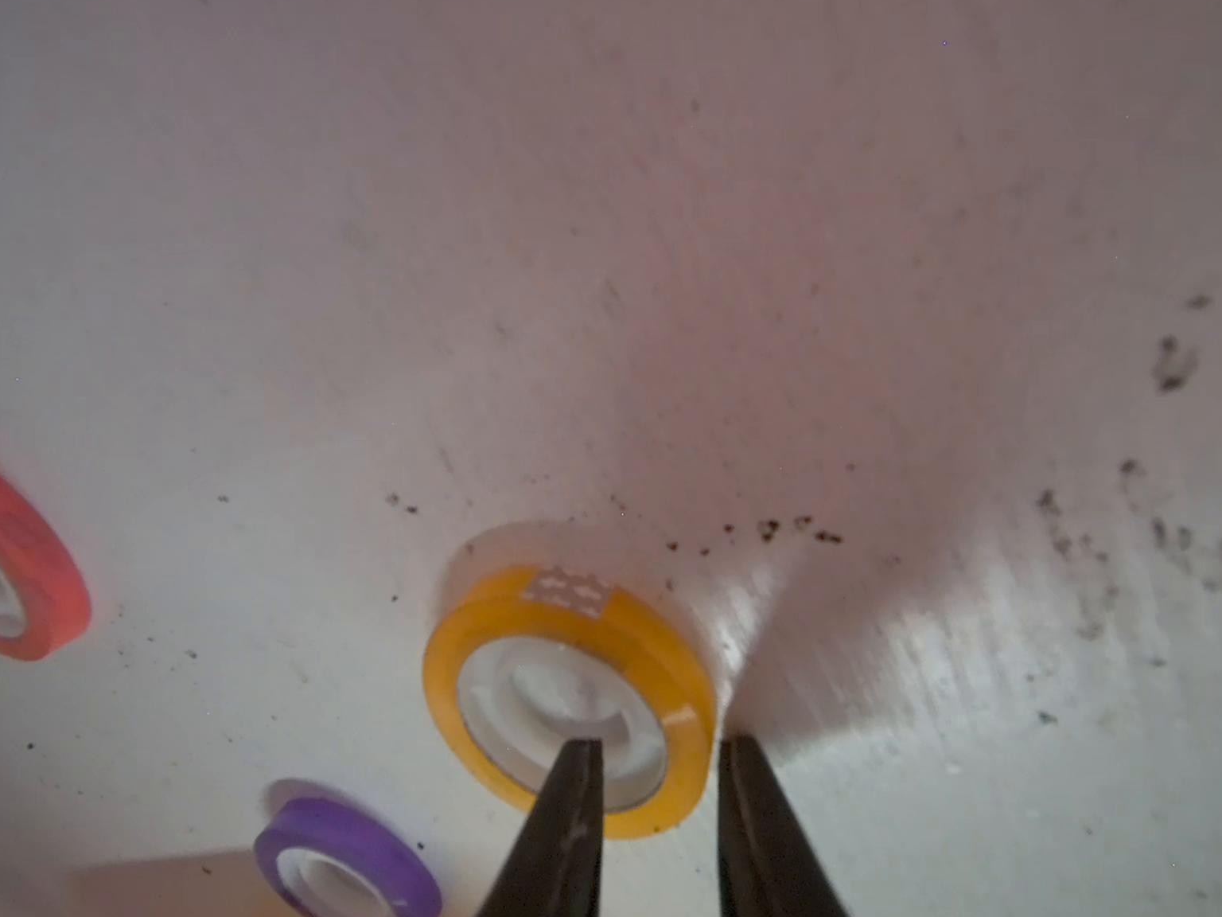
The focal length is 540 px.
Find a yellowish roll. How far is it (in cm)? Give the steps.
Location: (556, 660)
Opposite edges: (426, 649), (712, 743)
Span in pixels = sqrt((712 - 426)**2 + (743 - 649)**2) = 301 px
Real span ~ 5.4 cm
Distance from the camera = focal length * real span / span in pixels = 540 * 5.4 / 301 = 9.7 cm
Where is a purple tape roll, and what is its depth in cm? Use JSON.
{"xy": [328, 833], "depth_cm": 14.2}
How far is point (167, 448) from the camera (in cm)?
10.3
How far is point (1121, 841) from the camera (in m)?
0.08
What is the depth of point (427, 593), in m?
0.10
